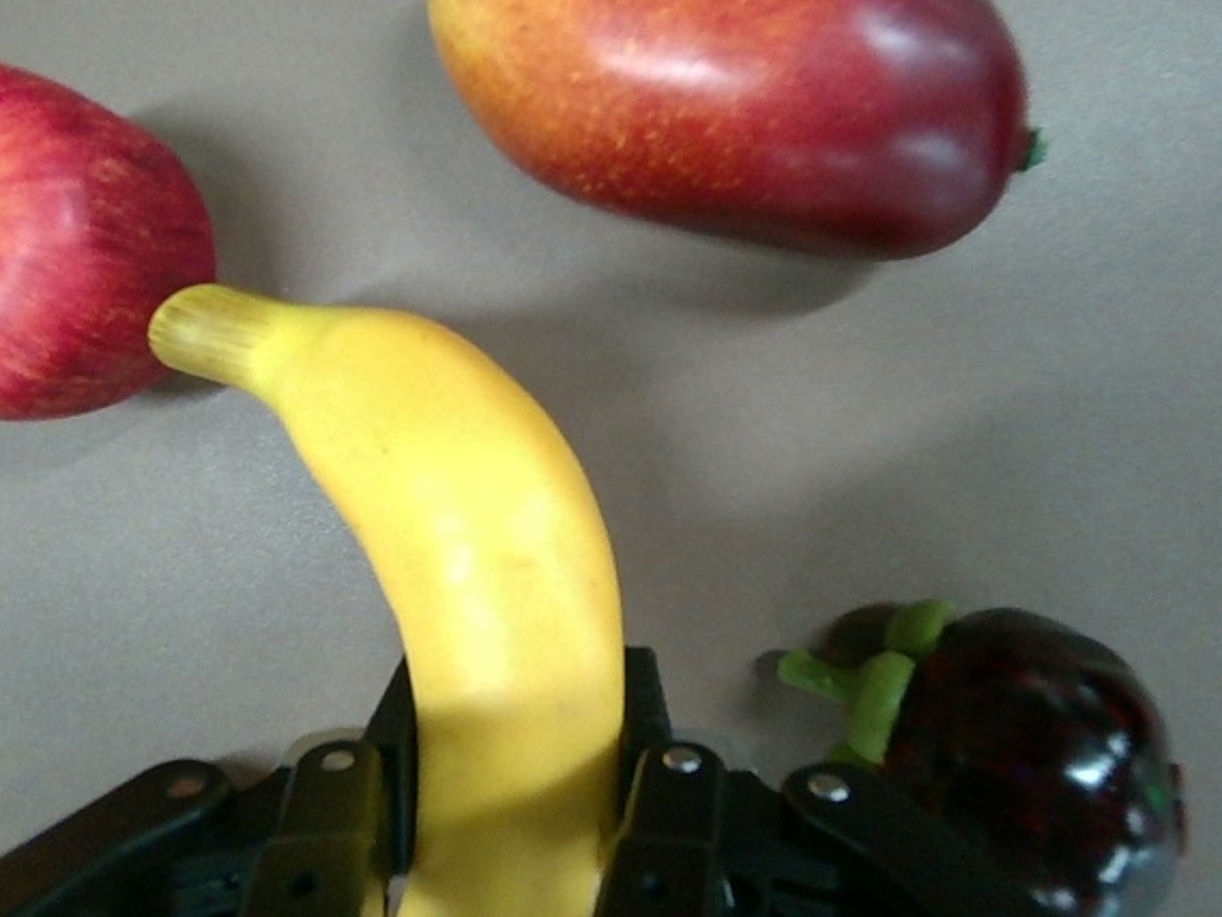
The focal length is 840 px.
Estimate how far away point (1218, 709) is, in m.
0.194
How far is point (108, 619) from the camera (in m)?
0.211
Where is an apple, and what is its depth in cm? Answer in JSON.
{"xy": [16, 243], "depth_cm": 14.5}
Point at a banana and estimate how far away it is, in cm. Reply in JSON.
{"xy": [467, 531], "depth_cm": 12.8}
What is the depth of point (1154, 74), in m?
0.188
